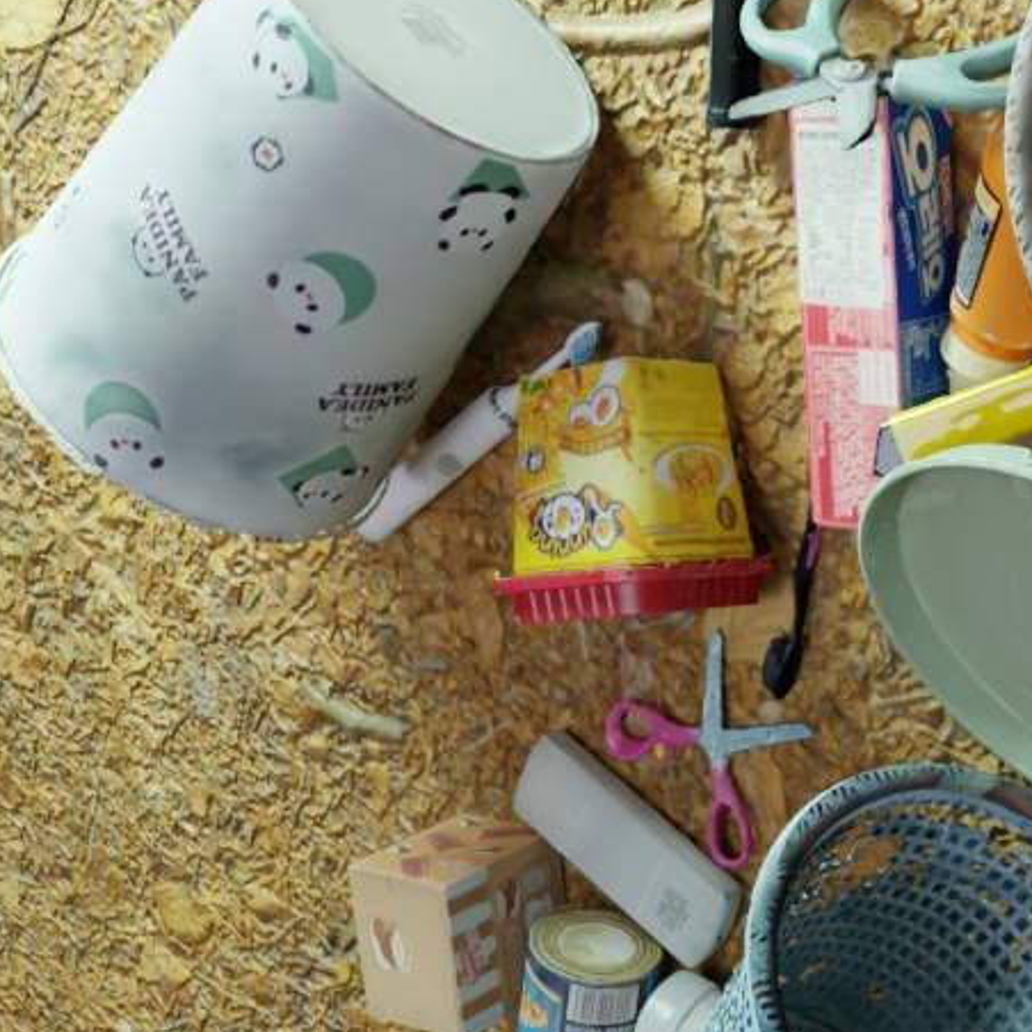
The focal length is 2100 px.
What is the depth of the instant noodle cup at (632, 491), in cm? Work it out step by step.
Opposite edges: (511, 560), (773, 560)
Actual span across the line of sight ≈ 13.0 cm
Span in the image = 773 - 511 = 262 px
Distance from the camera = focal length · actual span / span in the image = 2100 · 13.0 / 262 = 104.2 cm
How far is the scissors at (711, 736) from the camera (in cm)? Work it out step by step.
Opposite edges: (608, 714), (749, 861)
Actual span across the line of sight ≈ 10.8 cm
Span in the image = √((749 - 608)² + (861 - 714)²) = 204 px
Distance from the camera = focal length · actual span / span in the image = 2100 · 10.8 / 204 = 111.2 cm
